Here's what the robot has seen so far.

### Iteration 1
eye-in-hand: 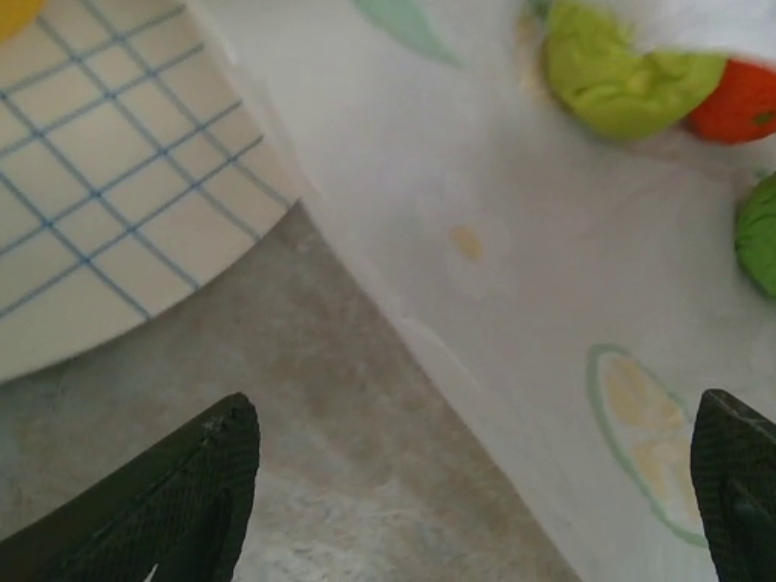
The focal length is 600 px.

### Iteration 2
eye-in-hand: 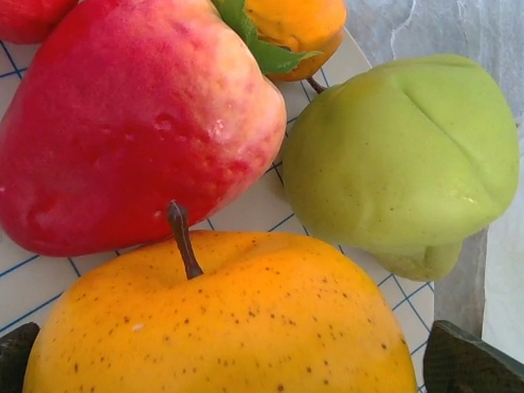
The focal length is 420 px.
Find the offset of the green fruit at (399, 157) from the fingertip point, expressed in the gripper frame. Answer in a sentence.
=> The green fruit at (399, 157) is 4.3 centimeters right, 3.3 centimeters up and 3.3 centimeters forward.
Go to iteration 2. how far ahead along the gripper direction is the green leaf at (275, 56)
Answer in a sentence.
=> That'd be 4.4 centimeters.
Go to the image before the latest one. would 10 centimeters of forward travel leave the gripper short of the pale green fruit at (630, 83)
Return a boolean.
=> true
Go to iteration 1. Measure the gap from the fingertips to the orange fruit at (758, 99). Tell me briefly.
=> Around 21.0 centimeters, I'd say.
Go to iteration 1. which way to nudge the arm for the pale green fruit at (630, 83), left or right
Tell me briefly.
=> Going by the photo, right.
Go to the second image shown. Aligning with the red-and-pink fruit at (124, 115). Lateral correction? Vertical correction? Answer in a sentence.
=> Go 2.3 centimeters left and 5.0 centimeters up.
